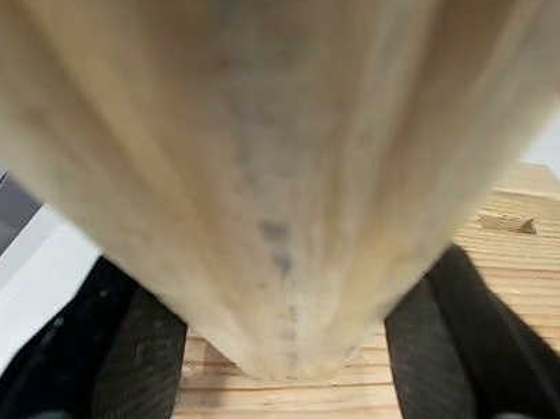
Q: Which of the spot at <318, 161> and the spot at <405, 298> is at the greater distance from the camera?
A: the spot at <405, 298>
Q: how far away is the spot at <428, 297> from the camera in this shot
Answer in metres. A rough figure will do.
A: 0.06 m
Q: distance camera the spot at <402, 400>
Answer in metres. A rough figure will do.
A: 0.08 m
Q: From this vantage point, how far off is the spot at <7, 22> (metres)? A rough figure will do.
A: 0.04 m
Q: For this photo, is the spot at <435, 74> or the spot at <163, 391> closer to the camera?
A: the spot at <435, 74>
Q: Compute the norm of the vector from the spot at <318, 161> to the spot at <405, 298>. Answer in metres. A rough figure will do.
A: 0.04 m
